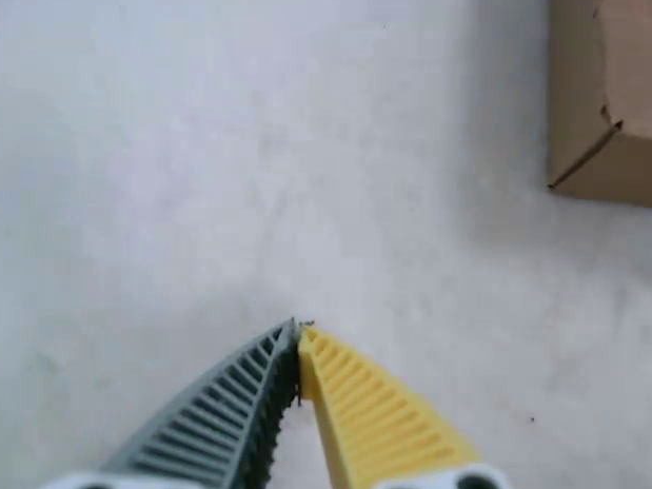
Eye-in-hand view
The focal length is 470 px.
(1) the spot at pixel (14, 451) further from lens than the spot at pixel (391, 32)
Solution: No
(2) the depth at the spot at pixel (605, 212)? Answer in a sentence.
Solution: The spot at pixel (605, 212) sits 16.2 cm from the camera.
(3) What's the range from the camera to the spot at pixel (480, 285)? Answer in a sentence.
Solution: The spot at pixel (480, 285) lies at roughly 15.4 cm from the camera.
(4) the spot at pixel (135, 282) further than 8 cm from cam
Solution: Yes
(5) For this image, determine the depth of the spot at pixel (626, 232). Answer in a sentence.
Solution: In this image, the depth of the spot at pixel (626, 232) is roughly 16.0 cm.
